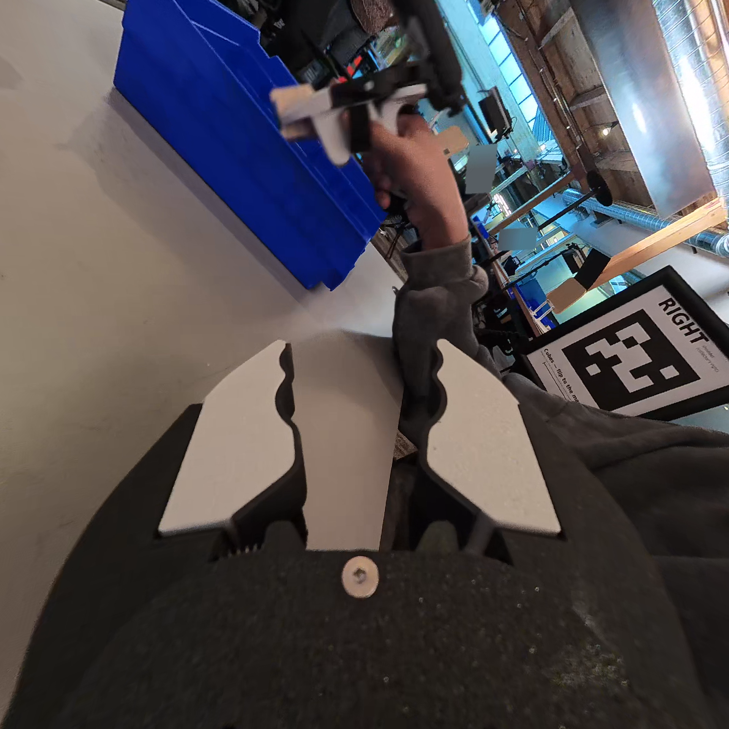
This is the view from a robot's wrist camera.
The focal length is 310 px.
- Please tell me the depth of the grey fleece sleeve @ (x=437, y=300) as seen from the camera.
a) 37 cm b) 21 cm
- a
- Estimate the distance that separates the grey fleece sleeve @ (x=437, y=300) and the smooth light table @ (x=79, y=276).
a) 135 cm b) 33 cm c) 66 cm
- b
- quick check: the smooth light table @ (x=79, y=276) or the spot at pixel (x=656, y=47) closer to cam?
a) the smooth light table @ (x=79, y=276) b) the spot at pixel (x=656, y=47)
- a
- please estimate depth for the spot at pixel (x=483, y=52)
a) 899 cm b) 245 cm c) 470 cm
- c
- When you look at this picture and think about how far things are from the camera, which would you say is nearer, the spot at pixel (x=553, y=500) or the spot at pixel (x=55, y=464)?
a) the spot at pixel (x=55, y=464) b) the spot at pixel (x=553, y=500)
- b
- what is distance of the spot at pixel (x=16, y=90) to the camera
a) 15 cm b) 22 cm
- b
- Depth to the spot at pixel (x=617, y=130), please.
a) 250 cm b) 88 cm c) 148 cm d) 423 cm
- d
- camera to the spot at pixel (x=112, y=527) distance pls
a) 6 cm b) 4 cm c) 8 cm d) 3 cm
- a
